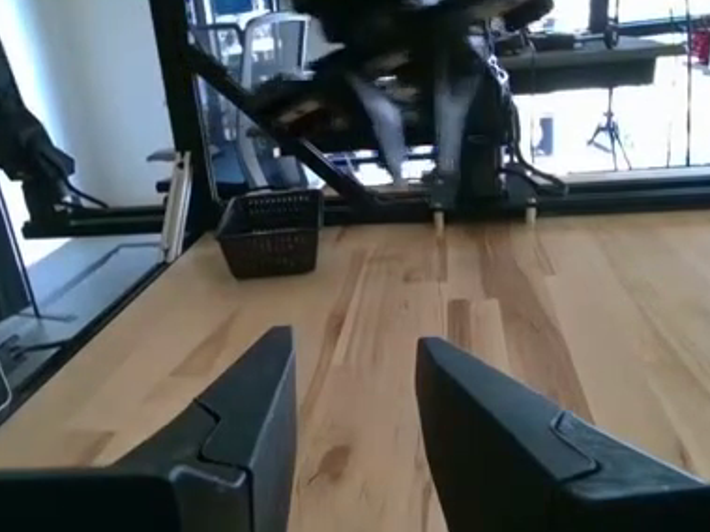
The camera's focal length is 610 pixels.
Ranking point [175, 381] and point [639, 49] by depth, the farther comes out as point [639, 49].
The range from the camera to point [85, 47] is 3080 millimetres.
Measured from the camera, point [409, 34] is 328 millimetres away.
